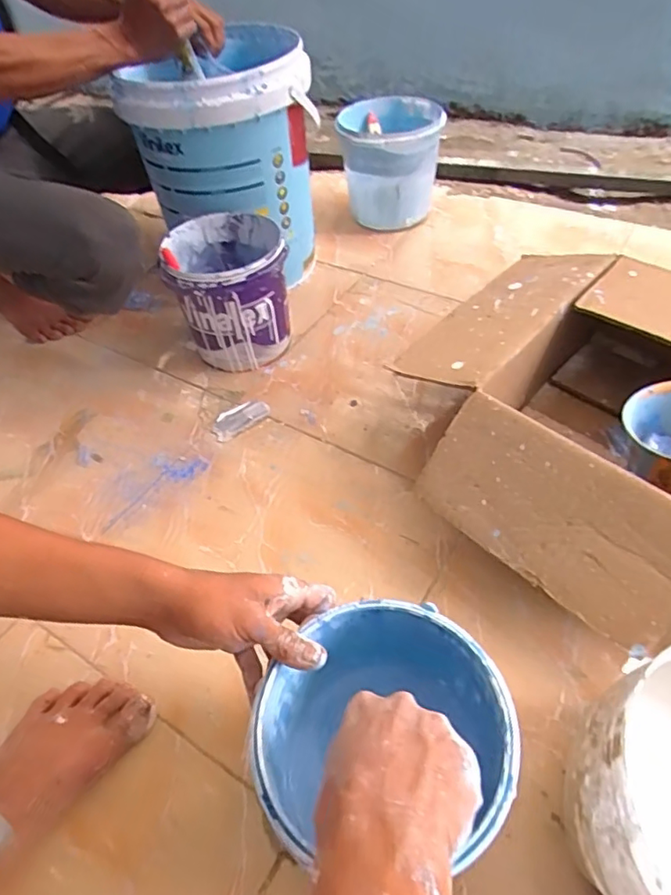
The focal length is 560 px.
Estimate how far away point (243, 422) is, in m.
0.849
